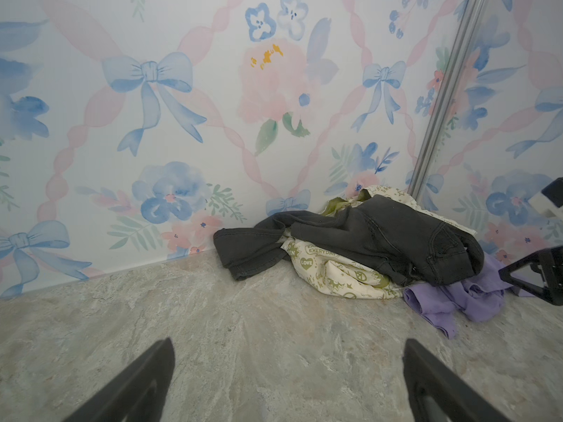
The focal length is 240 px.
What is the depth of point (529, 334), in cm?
45.0
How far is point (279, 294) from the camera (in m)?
0.50
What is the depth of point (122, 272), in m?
0.52
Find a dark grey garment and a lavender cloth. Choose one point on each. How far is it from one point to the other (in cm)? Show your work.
Dark grey garment: at (398, 241), depth ≈ 49.9 cm
Lavender cloth: at (473, 295), depth ≈ 48.2 cm
Difference across the image ≈ 17.8 cm
Depth difference = 49.9 − 48.2 = 1.7 cm
Total distance = √(difference across the image² + depth difference²) = √(17.8² + 1.7²) = 17.9 cm
